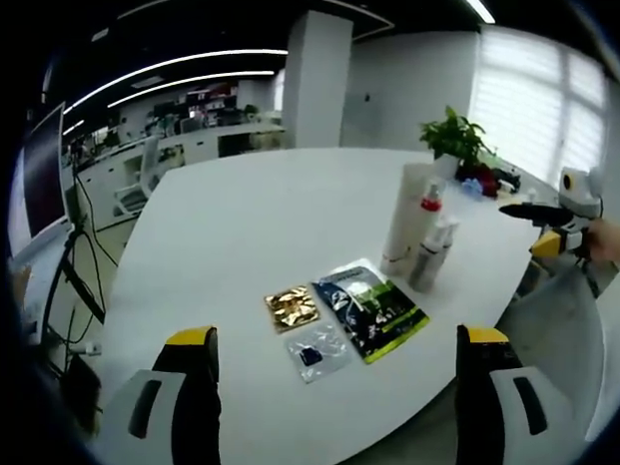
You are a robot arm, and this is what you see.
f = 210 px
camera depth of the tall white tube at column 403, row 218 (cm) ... 27
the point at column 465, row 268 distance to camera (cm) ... 34
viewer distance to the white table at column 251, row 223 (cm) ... 46
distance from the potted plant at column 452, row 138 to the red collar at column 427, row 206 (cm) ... 87
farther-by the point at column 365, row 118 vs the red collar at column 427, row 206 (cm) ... 265
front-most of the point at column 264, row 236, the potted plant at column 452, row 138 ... point at column 264, row 236
